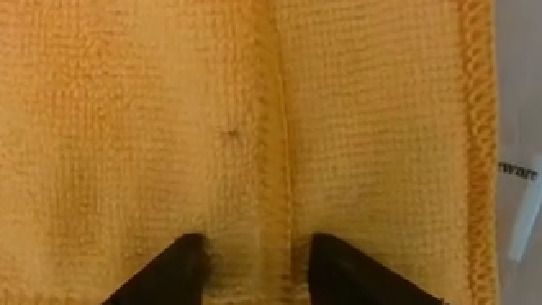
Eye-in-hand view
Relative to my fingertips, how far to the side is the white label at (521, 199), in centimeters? Right by 5.1 cm.
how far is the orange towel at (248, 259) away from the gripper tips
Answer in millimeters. 5 mm.
